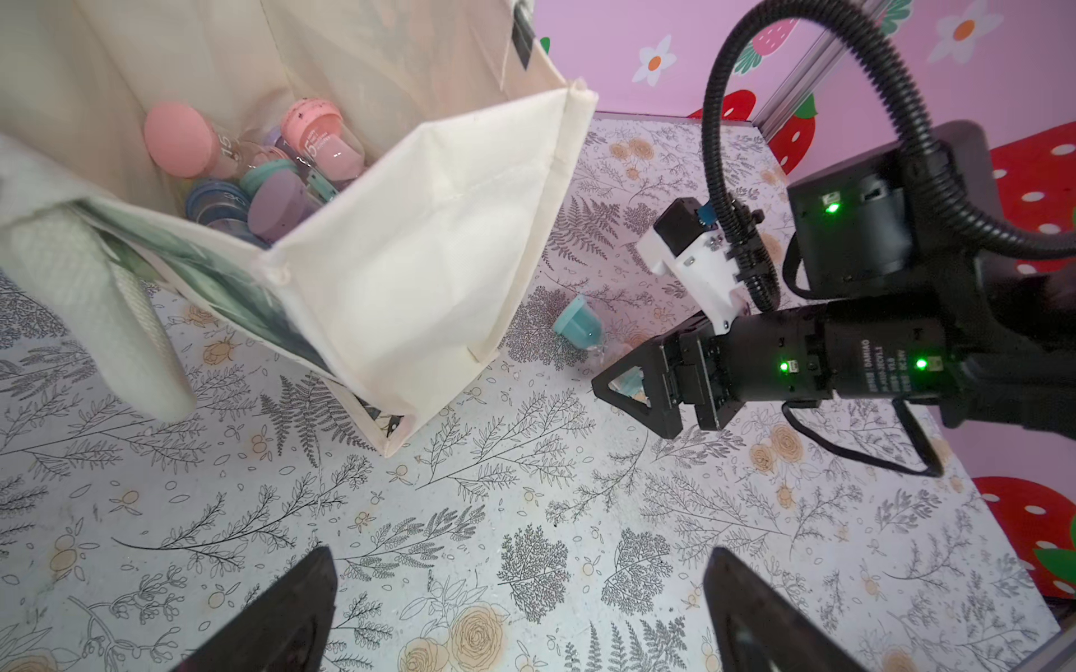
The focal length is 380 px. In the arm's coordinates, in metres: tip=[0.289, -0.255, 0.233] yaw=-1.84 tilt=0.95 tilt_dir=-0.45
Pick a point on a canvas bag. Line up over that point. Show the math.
Canvas bag: pixel (408, 262)
Where the gripper would land: (453, 550)
Gap right in the image ≈ -0.042 m
Gap up in the image ≈ 0.091 m
Image right, in the arm's axes = (cos(yaw), sin(yaw)) = (cos(-1.84), sin(-1.84)) = (-0.266, -0.964)
Image up, in the arm's axes = (-sin(yaw), cos(yaw)) = (0.964, -0.266)
Move = gap right × image right + gap up × image up = -0.042 × (-0.266, -0.964) + 0.091 × (0.964, -0.266) = (0.099, 0.016) m
Target = tip + move = (0.289, -0.255) + (0.099, 0.016) = (0.388, -0.239) m
Length of the move = √(0.099² + 0.016²) = 0.100 m
Lined up before moving (within 0.02 m)? 0.100 ≥ 0.02, so no
